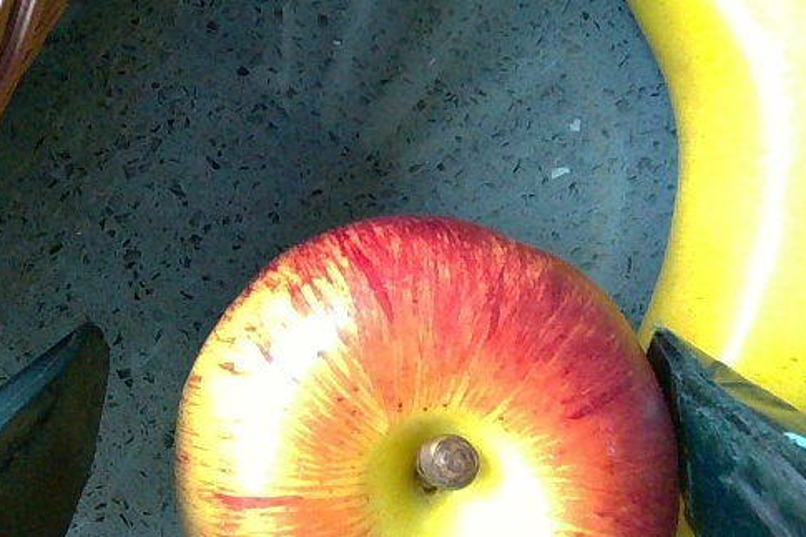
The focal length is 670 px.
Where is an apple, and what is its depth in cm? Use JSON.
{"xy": [422, 411], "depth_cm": 7.8}
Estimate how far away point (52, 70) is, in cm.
15.0
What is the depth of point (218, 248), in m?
0.145
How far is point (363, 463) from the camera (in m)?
0.076
